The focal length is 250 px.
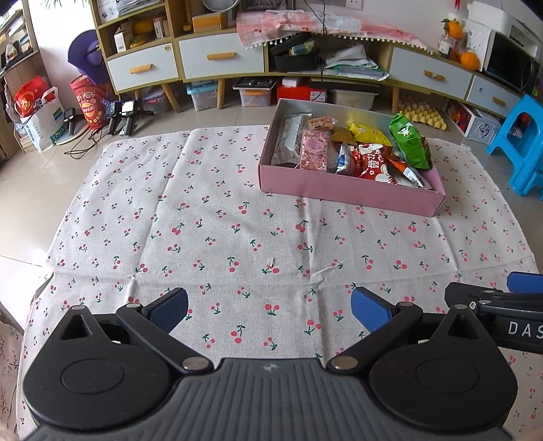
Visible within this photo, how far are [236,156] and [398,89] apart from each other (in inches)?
39.85

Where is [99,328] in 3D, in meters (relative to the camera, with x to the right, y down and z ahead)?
(-0.057, 0.033, 0.067)

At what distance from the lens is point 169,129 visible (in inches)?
40.44

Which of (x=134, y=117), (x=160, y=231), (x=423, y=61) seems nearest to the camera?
(x=160, y=231)

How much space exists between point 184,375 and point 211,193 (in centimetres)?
28.8

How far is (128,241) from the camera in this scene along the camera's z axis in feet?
0.93

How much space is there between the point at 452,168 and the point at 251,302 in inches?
16.26

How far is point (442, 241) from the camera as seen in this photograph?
274 millimetres

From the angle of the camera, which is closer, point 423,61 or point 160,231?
point 160,231

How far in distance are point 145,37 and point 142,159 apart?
0.97 metres

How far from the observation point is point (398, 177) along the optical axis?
0.29 metres

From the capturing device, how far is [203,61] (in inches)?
34.00

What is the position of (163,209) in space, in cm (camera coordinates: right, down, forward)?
(-13.9, -2.7, 31.0)

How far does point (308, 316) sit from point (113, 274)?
226mm

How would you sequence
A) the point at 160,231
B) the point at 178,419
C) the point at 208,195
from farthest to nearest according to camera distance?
the point at 208,195 → the point at 160,231 → the point at 178,419

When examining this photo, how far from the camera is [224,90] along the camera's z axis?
3.338 ft

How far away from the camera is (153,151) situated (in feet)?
1.30

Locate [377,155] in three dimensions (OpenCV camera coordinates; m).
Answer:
(0.138, -0.095, 0.293)

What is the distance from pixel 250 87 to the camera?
974 millimetres

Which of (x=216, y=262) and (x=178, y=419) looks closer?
(x=178, y=419)

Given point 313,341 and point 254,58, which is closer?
point 313,341

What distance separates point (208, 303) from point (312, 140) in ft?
0.77

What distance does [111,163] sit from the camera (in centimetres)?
38.2
